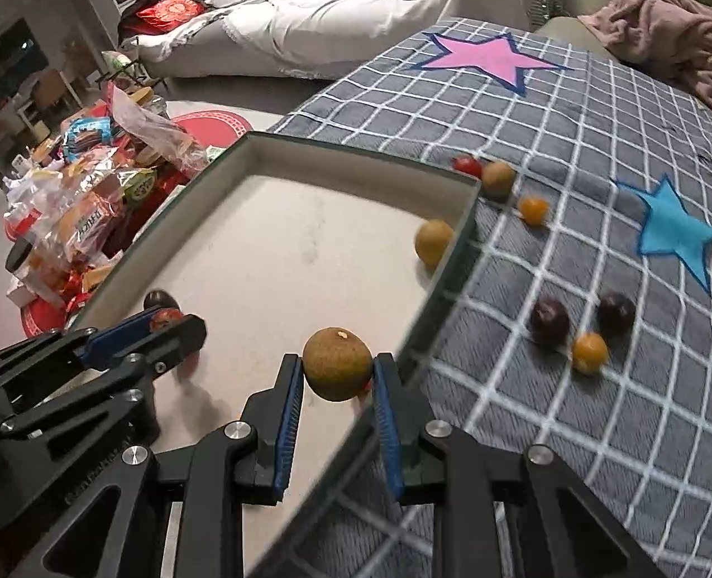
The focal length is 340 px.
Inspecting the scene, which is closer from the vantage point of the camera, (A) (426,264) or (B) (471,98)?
(A) (426,264)

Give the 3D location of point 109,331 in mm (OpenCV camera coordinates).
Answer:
(-120, 22, 136)

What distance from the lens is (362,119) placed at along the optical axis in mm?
313

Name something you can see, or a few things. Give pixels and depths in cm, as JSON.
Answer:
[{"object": "brown round fruit", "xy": [337, 364], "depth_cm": 11.2}, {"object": "checked blanket", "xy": [596, 133], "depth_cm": 25.9}]

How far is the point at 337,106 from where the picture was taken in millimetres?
327

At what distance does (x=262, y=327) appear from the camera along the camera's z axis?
206mm

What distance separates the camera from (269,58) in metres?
1.23

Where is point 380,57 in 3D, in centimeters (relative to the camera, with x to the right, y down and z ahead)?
(3.7, -31.4, 38.9)

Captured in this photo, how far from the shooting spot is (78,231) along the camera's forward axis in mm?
461

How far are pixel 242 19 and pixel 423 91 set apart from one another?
146.9 cm

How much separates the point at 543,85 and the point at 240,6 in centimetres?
175.0

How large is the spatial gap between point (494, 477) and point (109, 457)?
0.342 feet

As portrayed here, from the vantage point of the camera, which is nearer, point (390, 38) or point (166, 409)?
point (166, 409)

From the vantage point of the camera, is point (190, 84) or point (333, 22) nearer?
point (333, 22)

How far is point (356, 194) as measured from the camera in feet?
0.83

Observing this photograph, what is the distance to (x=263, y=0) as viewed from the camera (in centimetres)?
131.3

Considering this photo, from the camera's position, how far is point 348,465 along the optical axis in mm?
159

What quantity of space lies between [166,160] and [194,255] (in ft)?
1.70
